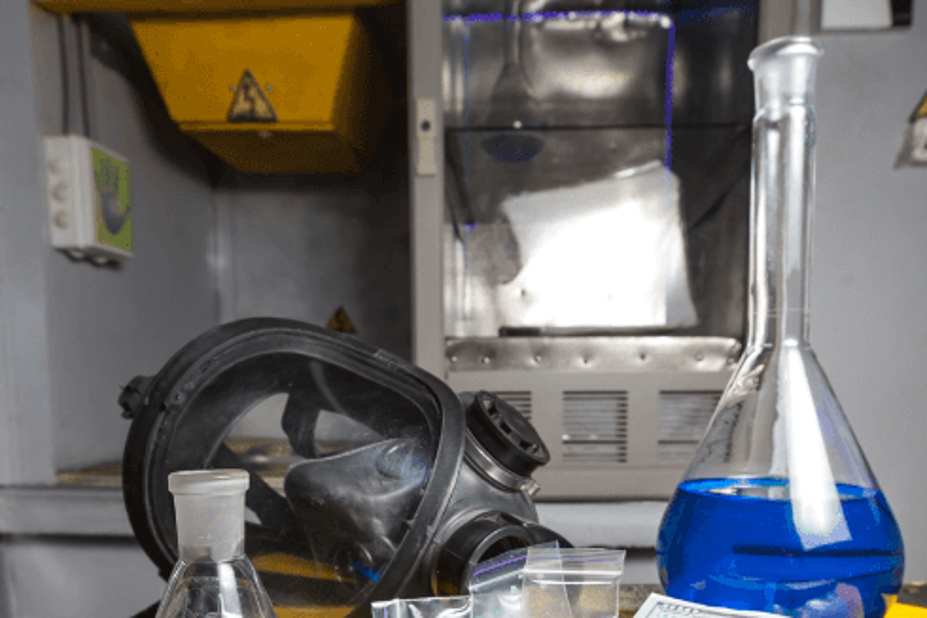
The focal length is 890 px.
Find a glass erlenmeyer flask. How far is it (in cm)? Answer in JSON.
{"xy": [782, 418], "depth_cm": 37.2}
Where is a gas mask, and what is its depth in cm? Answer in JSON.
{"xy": [332, 471], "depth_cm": 39.1}
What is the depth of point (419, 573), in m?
0.362
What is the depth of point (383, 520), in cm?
37.3
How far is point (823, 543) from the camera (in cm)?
34.9
